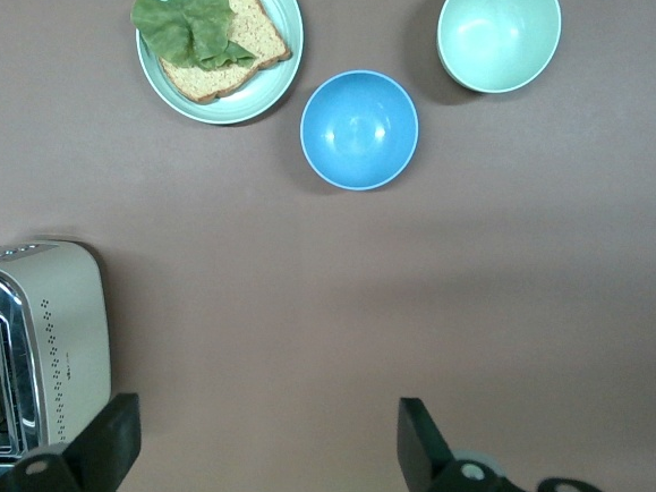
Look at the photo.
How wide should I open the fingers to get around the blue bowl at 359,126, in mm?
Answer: ~136 mm.
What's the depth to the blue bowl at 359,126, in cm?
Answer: ~54.8 cm.
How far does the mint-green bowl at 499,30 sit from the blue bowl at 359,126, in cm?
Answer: ~20.0 cm.
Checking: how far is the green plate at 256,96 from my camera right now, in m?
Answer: ~0.550 m.
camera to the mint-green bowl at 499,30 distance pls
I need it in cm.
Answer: ~52.4 cm.
